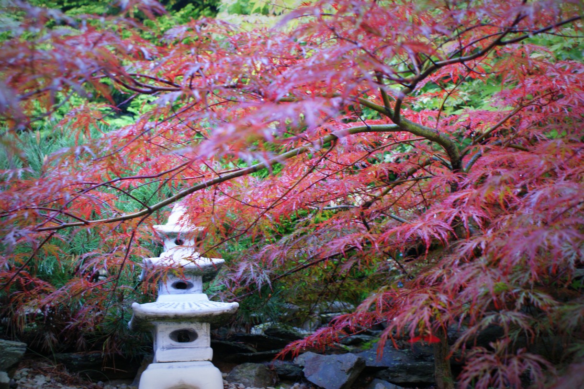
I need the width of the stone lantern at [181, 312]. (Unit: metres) About 0.419 m.
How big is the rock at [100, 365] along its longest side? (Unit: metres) It's about 0.421 m long.
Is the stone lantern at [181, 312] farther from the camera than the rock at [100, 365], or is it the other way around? The more distant is the rock.
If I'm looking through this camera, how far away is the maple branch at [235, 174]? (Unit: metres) Looks like 2.175 m.
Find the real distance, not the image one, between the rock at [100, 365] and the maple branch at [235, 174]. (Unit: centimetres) The distance is about 158.6 cm.
